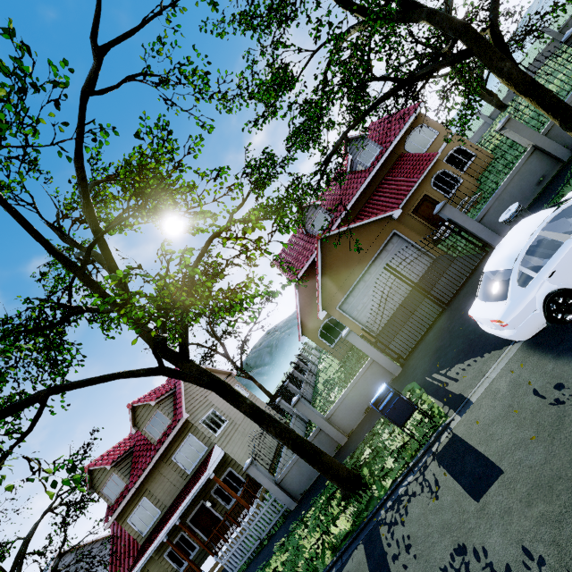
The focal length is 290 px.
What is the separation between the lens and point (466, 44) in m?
8.30

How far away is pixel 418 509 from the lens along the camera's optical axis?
576 centimetres

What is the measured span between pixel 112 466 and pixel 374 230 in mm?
20972

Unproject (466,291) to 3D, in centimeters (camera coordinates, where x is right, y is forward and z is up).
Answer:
(639, 1014, -21)

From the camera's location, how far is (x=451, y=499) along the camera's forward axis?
17.2ft

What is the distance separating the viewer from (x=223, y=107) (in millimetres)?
10617

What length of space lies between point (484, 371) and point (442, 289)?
6070 mm

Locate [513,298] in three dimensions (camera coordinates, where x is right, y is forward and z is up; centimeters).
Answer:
(448, 563, -26)

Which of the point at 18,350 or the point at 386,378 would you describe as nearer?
the point at 18,350

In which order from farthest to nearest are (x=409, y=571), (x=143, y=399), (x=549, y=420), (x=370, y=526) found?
1. (x=143, y=399)
2. (x=370, y=526)
3. (x=409, y=571)
4. (x=549, y=420)

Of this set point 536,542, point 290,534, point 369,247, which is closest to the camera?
point 536,542

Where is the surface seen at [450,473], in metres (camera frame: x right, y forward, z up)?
(3.25, 5.64, -3.69)

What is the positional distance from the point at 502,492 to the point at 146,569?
23.6 m

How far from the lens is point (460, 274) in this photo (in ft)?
37.7

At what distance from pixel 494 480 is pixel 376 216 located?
12261mm

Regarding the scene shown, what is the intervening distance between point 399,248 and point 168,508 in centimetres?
2000

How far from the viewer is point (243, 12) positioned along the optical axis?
9.30m

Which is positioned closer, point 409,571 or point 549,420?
point 549,420

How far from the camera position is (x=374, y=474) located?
7.96 meters

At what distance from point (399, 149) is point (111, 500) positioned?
30044mm

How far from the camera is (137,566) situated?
15070mm

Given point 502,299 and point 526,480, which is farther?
point 502,299

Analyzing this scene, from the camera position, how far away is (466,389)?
6.86 metres
